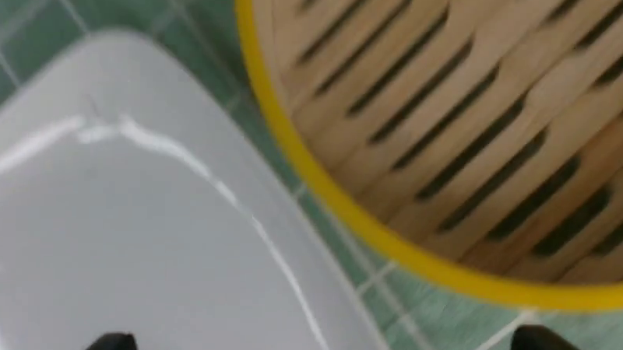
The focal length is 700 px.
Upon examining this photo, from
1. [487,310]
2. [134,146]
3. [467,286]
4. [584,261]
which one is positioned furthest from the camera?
[134,146]

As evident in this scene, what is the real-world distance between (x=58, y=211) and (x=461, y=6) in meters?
0.195

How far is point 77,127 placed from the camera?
0.315 metres

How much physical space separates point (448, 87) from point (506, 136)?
2.8cm

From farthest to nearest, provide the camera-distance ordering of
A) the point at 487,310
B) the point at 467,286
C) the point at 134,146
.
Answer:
the point at 134,146
the point at 487,310
the point at 467,286

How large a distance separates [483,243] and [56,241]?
7.39 inches

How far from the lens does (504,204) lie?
26.3 cm

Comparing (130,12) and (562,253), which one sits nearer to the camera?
(562,253)

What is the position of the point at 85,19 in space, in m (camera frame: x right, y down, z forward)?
(-0.104, -0.072, 0.327)

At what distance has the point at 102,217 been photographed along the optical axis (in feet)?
1.029

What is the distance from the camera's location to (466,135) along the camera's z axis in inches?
10.48

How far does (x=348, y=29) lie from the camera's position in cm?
27.5

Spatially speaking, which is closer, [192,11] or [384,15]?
[384,15]

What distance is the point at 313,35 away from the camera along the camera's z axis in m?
0.275

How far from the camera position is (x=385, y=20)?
274 millimetres

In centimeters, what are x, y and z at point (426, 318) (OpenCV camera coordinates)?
(4.7, 5.9, 29.1)

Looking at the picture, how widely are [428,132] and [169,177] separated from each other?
0.113 m

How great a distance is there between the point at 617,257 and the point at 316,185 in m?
0.110

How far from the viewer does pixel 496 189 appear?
26.7cm

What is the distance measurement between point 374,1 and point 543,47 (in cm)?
6.4

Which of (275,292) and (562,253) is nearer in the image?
(562,253)

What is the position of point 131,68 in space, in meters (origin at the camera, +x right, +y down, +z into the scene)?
(-0.076, -0.045, 0.298)

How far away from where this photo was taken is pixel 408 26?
270 mm
